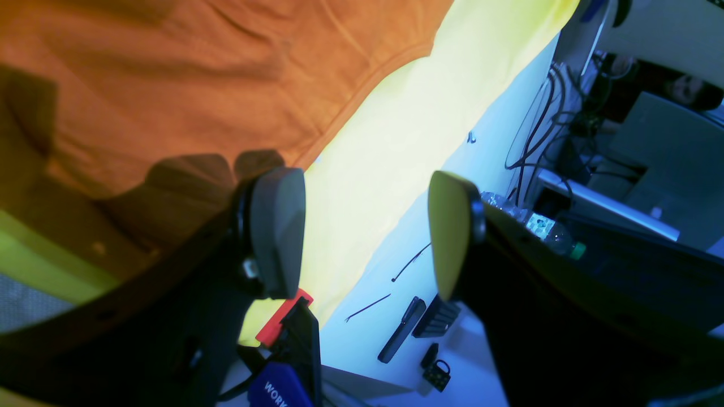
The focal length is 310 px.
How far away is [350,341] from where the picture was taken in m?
0.437

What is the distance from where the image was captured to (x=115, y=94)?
0.118m

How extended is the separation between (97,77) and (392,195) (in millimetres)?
247

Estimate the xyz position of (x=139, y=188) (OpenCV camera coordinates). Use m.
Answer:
(-0.100, -0.007, 0.139)

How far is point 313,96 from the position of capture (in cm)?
18.2

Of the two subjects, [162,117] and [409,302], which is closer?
[162,117]

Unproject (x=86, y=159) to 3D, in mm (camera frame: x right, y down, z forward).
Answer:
(-108, -17, 120)

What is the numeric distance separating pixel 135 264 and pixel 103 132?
0.072 metres

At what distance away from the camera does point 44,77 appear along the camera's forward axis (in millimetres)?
103

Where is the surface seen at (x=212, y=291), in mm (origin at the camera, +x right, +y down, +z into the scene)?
(-35, 21, 73)

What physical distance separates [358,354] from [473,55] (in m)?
0.448

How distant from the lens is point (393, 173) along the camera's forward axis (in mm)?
303

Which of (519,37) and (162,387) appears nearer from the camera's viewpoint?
(162,387)

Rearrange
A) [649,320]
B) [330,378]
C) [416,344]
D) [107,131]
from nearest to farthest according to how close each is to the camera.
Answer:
[649,320] → [107,131] → [330,378] → [416,344]

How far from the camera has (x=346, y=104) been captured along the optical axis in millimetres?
205

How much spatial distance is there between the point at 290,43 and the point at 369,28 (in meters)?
0.058

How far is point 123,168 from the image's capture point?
0.425ft

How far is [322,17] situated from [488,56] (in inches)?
9.67

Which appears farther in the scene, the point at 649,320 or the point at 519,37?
the point at 519,37

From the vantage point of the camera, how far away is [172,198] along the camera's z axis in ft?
0.496

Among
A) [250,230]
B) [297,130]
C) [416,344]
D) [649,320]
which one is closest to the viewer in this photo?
[649,320]

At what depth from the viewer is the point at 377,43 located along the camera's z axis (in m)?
0.201

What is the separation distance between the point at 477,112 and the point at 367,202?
8.08 inches
